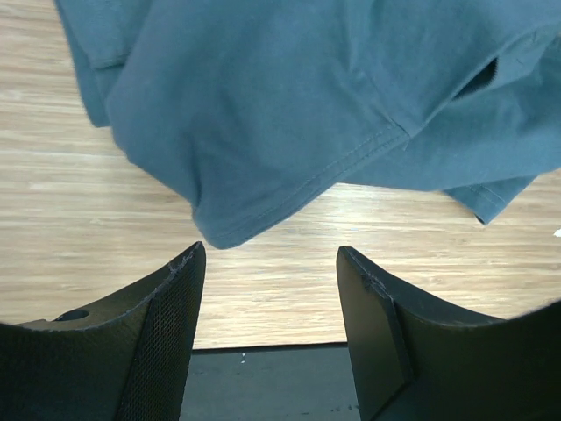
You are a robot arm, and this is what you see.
hand lateral shift for the cloth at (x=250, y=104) = left: 11 mm
tool tip to the cloth along axis = 63 mm
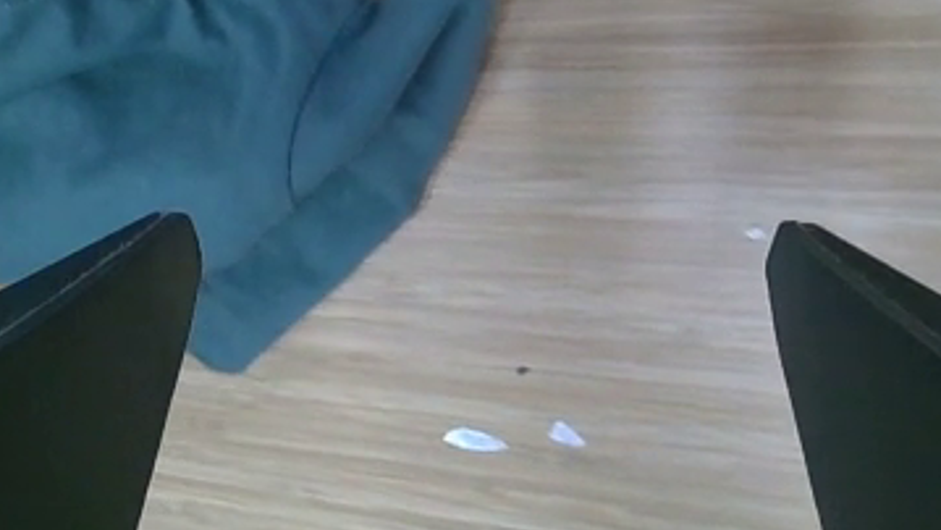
hand lateral shift for the white fleck at (x=465, y=436) = left: 6 mm
tool tip to the white fleck at (x=465, y=436) along axis = 37 mm
